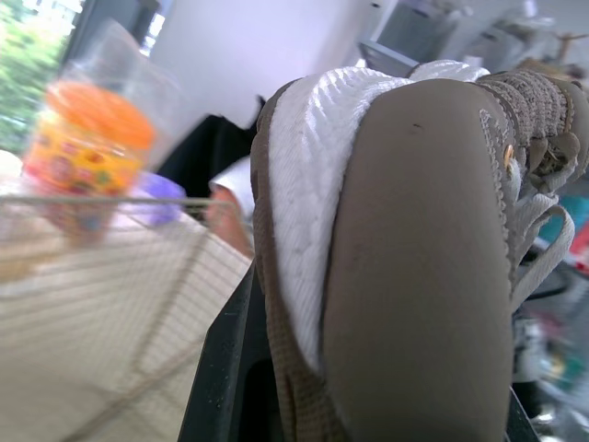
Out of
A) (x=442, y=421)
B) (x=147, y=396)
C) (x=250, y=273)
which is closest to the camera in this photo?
(x=442, y=421)

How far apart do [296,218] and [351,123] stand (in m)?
0.020

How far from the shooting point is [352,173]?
2.64 inches

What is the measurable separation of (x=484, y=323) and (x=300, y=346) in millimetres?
29

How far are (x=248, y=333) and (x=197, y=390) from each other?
0.013m

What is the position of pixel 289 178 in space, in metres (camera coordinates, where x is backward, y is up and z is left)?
(-0.066, 0.008, 0.002)

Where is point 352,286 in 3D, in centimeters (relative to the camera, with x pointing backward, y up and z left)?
(-6.2, -1.1, -0.9)

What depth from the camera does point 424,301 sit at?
5.7 cm

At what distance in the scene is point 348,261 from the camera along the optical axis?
6.4cm

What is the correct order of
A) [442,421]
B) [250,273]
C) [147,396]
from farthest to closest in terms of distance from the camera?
[147,396], [250,273], [442,421]

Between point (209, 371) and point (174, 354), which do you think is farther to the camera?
point (174, 354)

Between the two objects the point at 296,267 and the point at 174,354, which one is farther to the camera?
the point at 174,354

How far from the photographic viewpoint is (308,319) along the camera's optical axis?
0.205 ft

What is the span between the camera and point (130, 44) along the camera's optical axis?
406 mm

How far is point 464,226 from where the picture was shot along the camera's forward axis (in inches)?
2.37

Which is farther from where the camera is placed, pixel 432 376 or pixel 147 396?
pixel 147 396

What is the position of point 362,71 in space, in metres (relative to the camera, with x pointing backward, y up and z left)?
(-0.080, 0.033, -0.014)

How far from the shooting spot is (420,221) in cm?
6.1

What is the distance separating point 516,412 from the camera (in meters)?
0.062

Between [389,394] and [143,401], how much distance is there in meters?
0.337

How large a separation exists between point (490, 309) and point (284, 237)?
0.115 feet

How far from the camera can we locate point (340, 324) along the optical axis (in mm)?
61
